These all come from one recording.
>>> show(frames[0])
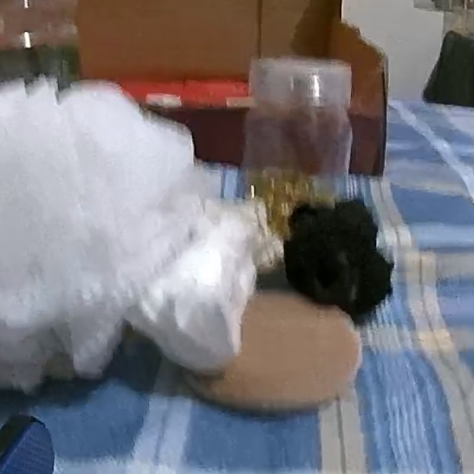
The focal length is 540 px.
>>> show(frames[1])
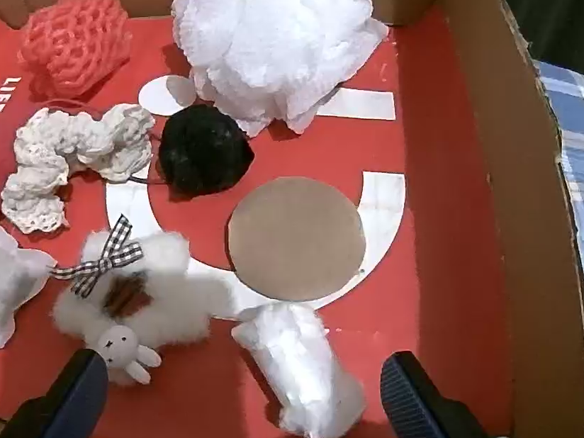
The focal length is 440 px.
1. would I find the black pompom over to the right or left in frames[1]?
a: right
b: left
b
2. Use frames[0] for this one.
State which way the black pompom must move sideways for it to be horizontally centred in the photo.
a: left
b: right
a
